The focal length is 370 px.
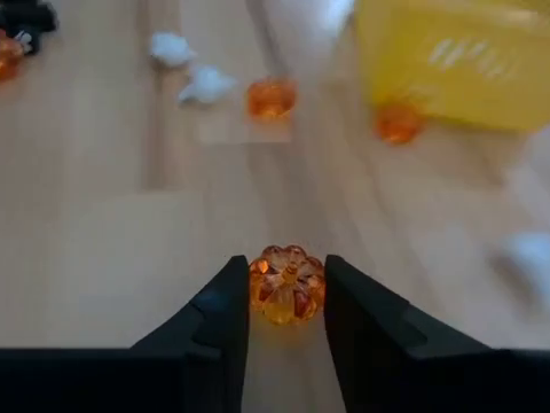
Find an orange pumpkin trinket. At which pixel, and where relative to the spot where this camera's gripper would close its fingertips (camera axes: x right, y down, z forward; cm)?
(287, 285), offset (0.1, 0.3, -0.6)

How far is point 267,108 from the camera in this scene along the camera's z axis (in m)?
0.170

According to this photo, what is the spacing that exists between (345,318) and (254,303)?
0.030m

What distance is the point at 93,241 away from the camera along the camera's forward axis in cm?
11.8

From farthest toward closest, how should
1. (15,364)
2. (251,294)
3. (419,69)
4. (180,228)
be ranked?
(419,69)
(180,228)
(251,294)
(15,364)

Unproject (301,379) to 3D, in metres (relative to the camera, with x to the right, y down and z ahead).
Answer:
(0.007, 0.049, 0.105)

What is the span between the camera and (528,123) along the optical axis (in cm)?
19.4

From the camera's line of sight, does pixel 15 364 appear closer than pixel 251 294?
Yes

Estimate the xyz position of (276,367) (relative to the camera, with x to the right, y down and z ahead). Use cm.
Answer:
(0.0, 4.6, 10.6)

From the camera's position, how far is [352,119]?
18.7cm

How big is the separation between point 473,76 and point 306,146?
8.1 centimetres

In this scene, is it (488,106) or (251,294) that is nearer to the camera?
(251,294)

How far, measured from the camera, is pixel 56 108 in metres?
0.153

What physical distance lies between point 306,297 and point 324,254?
1.31 inches

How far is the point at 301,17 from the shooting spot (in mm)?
250

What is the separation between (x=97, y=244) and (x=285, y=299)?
0.064m

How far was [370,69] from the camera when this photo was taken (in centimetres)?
19.4

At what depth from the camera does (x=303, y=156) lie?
0.164 metres
